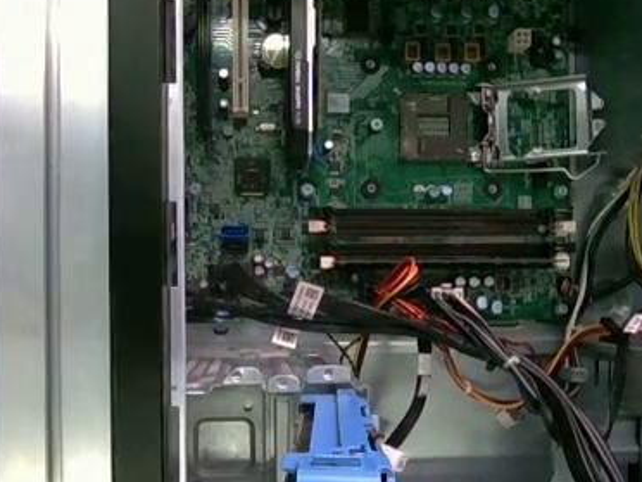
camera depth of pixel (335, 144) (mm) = 417
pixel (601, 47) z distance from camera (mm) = 413
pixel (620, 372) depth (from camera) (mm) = 351
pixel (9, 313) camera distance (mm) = 403
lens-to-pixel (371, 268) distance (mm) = 403
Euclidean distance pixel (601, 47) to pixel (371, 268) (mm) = 185
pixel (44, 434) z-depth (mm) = 400
